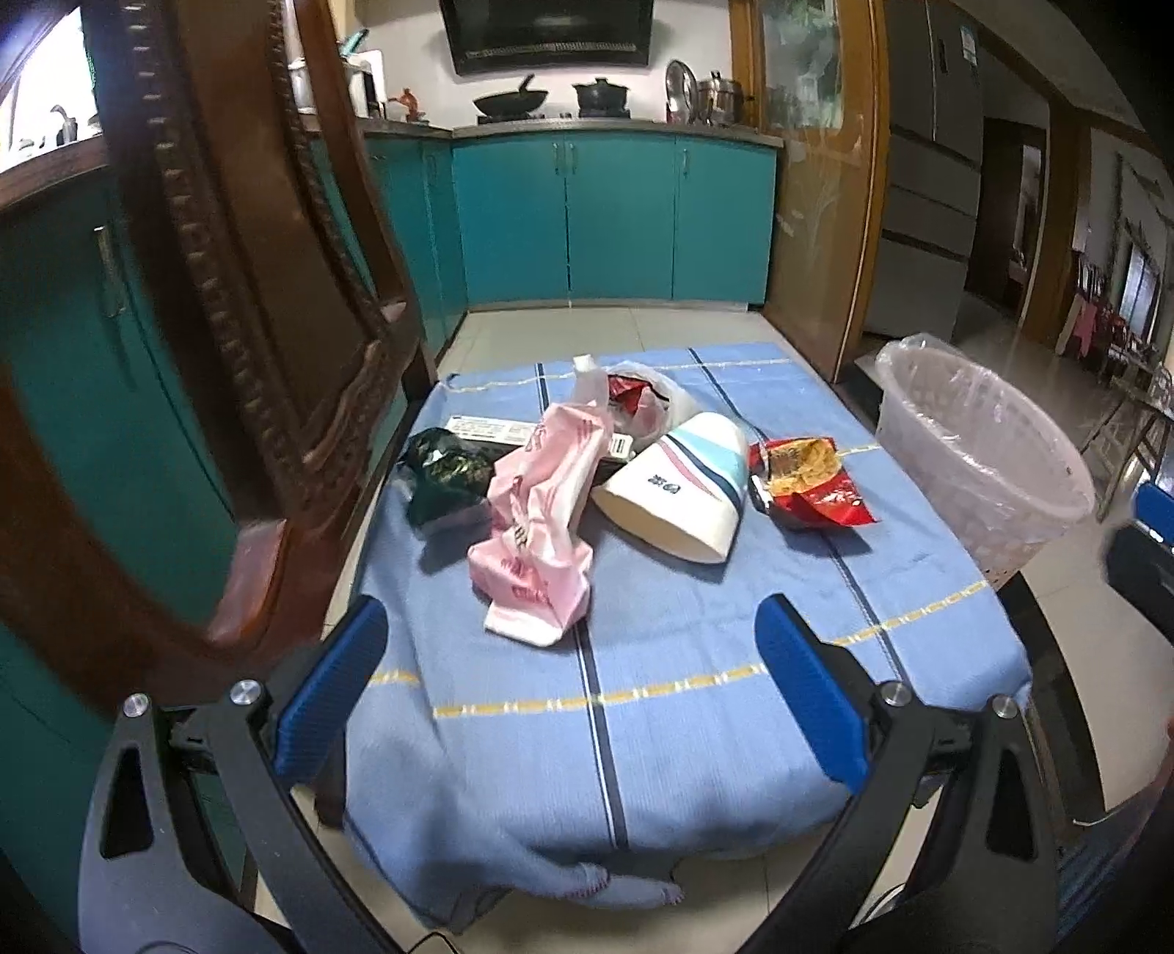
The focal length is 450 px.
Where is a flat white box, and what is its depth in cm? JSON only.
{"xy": [485, 430], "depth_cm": 31.2}
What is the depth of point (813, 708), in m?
0.07
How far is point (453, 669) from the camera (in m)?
0.21
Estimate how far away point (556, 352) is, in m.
1.47
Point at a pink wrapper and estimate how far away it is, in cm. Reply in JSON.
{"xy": [544, 522], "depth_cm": 21.8}
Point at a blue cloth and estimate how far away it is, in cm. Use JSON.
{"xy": [661, 661], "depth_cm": 21.0}
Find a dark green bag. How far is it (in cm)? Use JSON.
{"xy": [445, 478], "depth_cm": 26.1}
